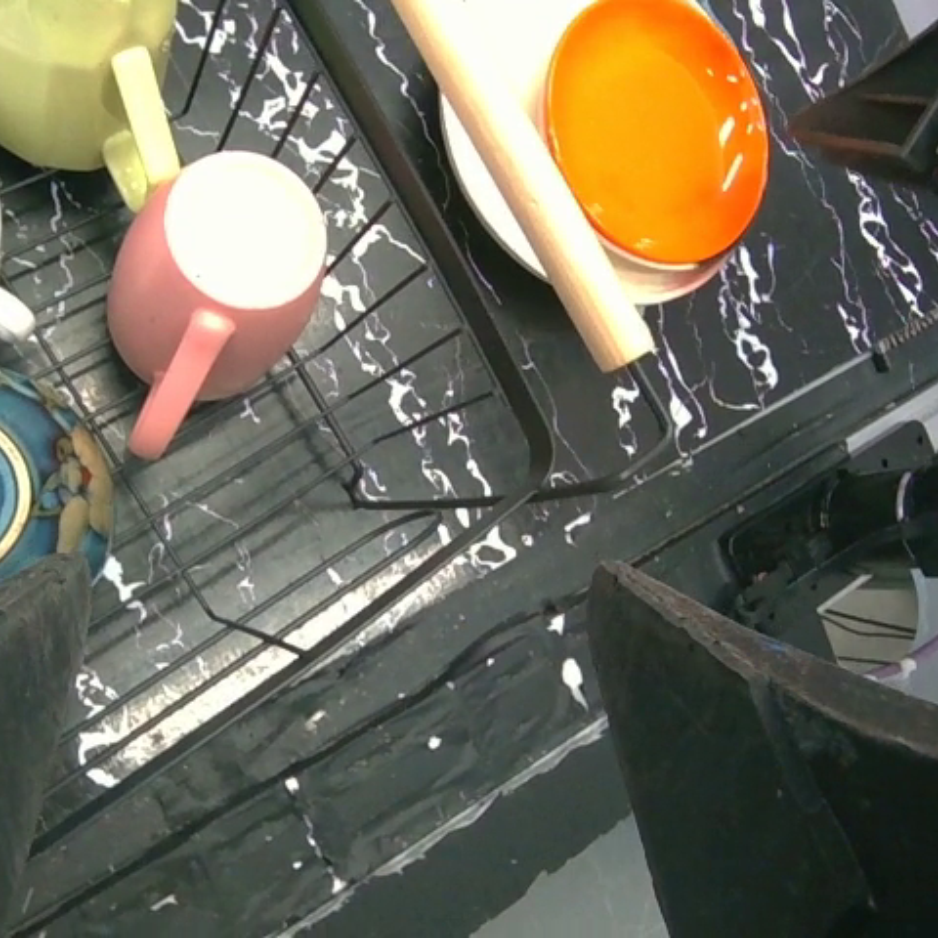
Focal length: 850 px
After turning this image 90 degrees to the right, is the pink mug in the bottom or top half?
Top.

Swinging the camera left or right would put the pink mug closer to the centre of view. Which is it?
Left.

